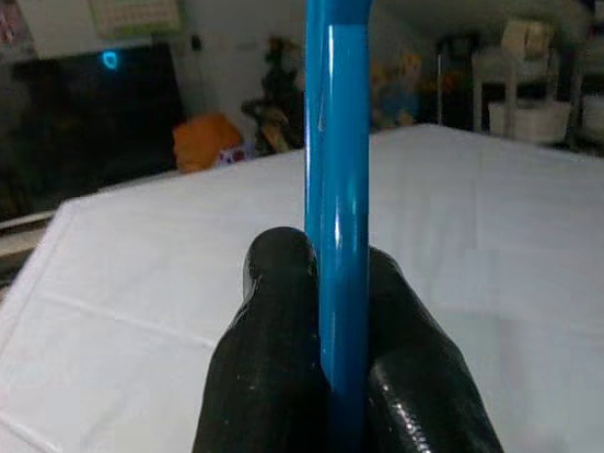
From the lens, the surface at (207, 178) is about 814 mm away.
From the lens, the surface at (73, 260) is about 511 mm away.
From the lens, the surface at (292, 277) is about 74 mm away.
